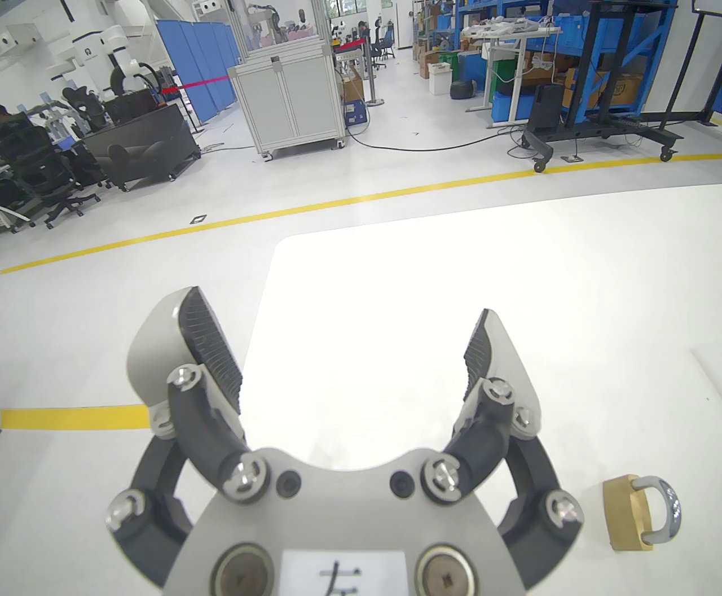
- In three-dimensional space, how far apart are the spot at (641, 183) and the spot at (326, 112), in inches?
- About 104.6 in.
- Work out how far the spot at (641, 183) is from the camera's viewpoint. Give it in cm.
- About 155.6 cm.
